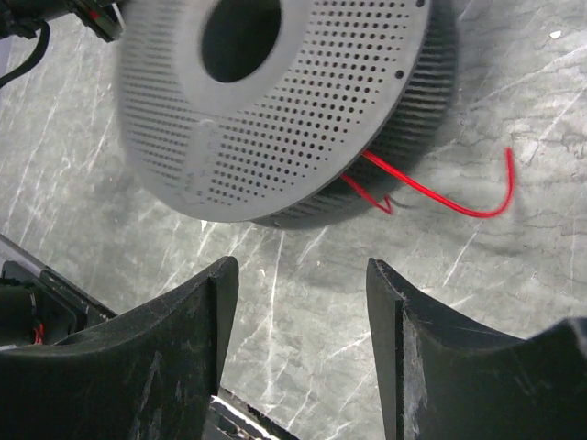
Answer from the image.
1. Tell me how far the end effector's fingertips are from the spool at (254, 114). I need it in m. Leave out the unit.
0.088
